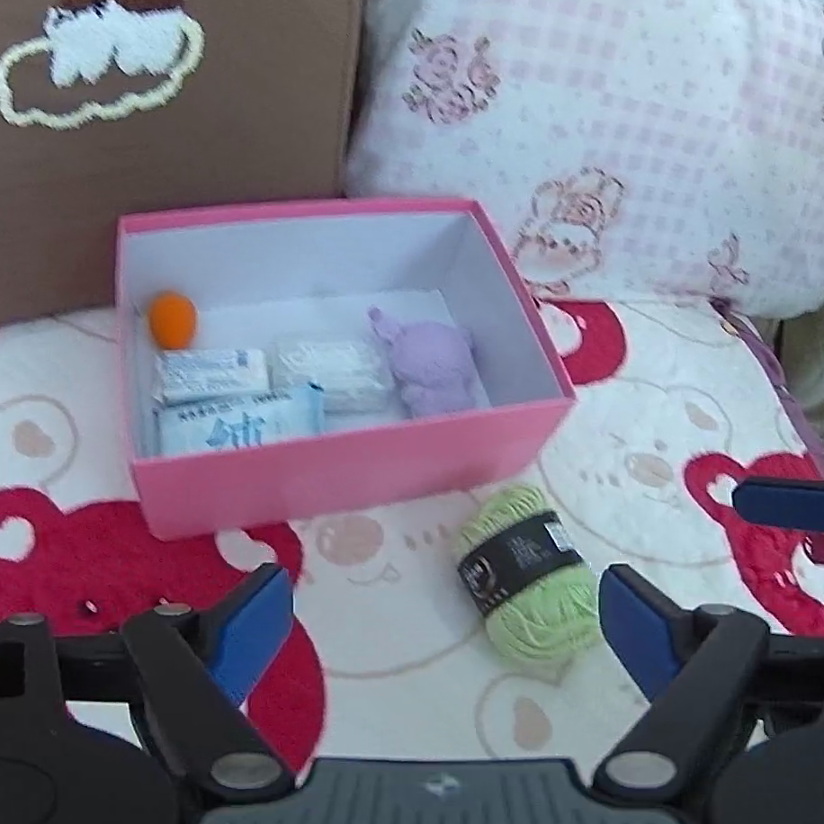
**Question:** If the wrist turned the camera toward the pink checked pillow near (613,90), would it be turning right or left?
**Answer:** right

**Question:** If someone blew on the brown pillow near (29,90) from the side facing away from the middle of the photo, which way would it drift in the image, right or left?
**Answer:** right

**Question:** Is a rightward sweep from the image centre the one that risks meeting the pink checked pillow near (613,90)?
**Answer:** yes

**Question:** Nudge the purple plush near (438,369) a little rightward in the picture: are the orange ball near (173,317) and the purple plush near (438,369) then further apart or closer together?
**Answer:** further apart

